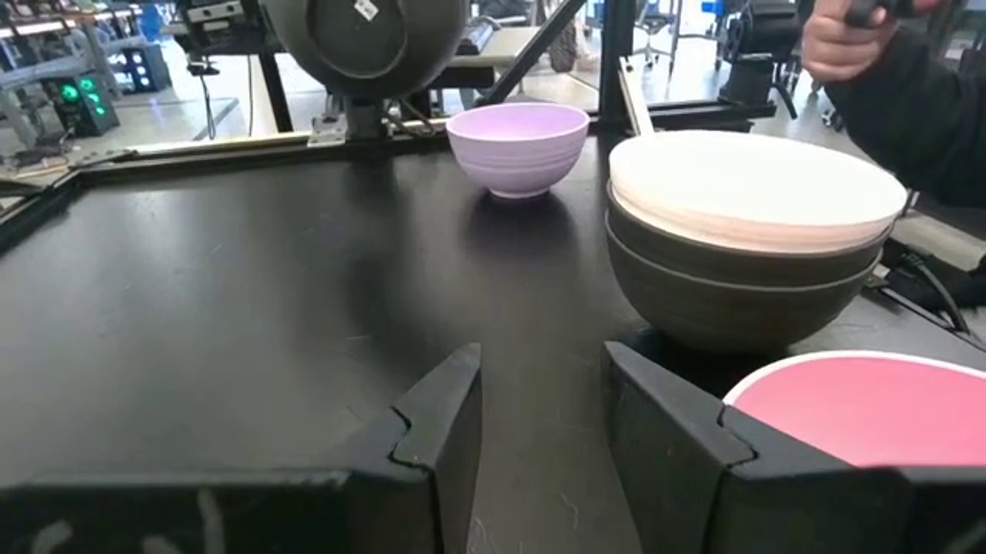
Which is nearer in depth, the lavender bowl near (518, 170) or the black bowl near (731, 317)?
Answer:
the black bowl
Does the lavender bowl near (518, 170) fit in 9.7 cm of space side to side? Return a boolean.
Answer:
false
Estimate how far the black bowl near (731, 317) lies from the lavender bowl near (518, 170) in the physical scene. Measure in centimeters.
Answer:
28.5 cm
